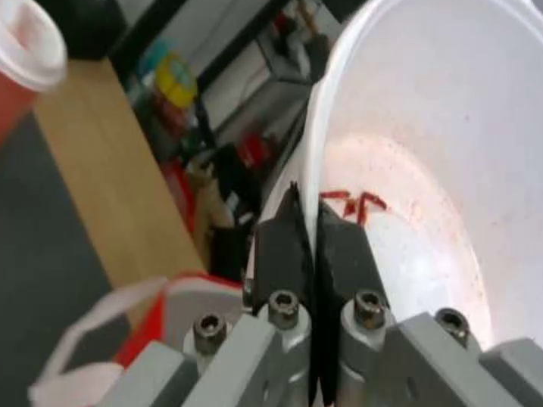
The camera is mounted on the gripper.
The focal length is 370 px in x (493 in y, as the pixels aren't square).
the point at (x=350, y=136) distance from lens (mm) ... 204
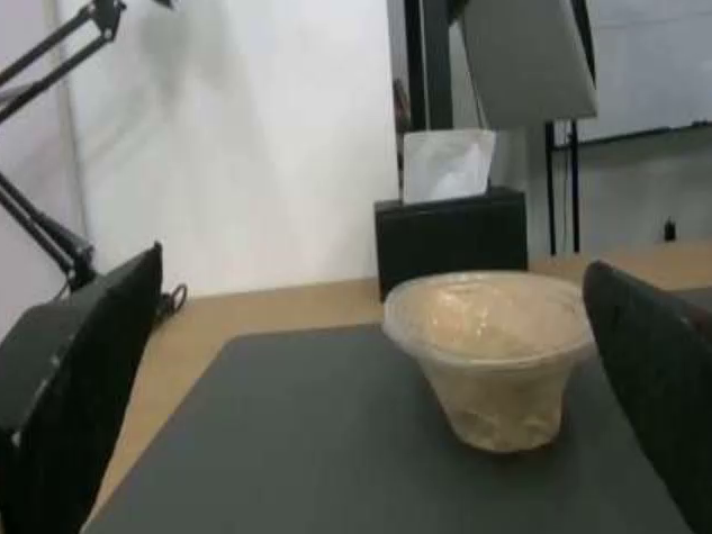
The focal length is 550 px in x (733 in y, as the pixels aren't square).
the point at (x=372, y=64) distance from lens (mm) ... 842
